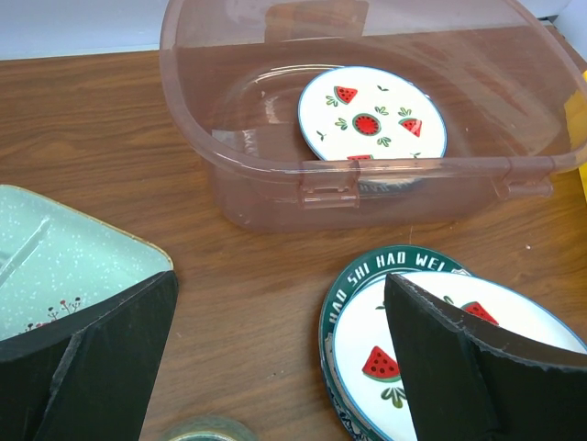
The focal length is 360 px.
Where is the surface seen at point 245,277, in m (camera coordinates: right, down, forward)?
(-0.057, 0.056, 0.376)

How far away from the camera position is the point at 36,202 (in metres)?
0.35

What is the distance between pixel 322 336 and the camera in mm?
328

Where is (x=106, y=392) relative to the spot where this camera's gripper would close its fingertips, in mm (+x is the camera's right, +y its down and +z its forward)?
(-43, 20, -55)

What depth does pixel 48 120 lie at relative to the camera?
42.5 cm

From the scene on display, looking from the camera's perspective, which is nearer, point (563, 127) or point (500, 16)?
point (563, 127)

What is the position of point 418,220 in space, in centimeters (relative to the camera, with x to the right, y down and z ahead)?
(14.3, -0.3, 42.7)

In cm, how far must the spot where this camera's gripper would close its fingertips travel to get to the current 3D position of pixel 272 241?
25.2

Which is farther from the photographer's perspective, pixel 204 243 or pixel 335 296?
pixel 204 243

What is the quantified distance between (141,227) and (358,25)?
0.40 metres

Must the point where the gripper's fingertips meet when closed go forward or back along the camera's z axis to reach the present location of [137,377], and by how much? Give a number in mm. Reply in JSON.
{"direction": "back", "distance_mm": 37}

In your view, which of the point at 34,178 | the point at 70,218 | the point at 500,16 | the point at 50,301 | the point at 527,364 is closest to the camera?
the point at 527,364

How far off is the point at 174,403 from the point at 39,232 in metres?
0.21

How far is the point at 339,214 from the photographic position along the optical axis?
36.9 cm

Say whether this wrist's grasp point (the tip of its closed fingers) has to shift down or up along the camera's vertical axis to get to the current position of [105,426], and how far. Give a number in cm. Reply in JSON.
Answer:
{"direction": "down", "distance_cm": 2.9}

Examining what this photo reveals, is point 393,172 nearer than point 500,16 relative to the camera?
Yes

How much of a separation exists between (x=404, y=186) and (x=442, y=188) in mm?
42

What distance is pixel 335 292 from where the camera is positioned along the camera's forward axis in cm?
35.0

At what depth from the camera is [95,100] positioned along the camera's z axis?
449 mm

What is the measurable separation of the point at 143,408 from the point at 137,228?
0.973 ft

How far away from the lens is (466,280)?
1.179 feet

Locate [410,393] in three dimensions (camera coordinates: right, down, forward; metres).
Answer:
(0.036, 0.055, 0.116)

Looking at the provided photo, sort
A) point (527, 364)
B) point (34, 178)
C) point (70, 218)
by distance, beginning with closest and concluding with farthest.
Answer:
point (527, 364), point (70, 218), point (34, 178)

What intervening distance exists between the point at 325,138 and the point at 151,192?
0.22 m

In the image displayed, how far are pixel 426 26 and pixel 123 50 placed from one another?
1.396ft

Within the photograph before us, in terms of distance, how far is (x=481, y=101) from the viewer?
0.49m

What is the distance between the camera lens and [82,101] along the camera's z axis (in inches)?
17.53
